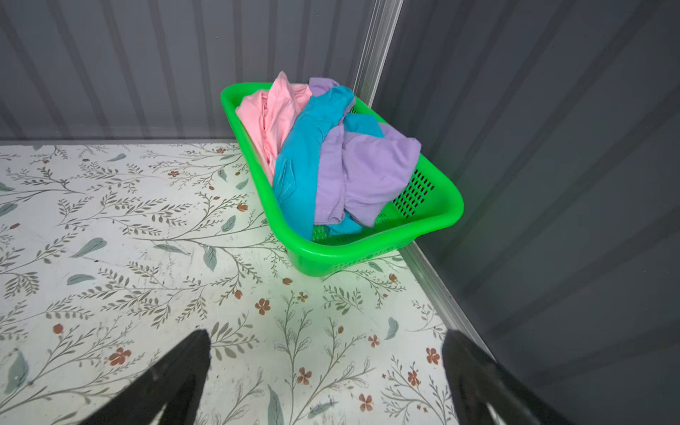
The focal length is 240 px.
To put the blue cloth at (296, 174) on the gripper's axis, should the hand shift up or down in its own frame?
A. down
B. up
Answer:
A
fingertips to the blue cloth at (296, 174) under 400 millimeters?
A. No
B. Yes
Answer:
B
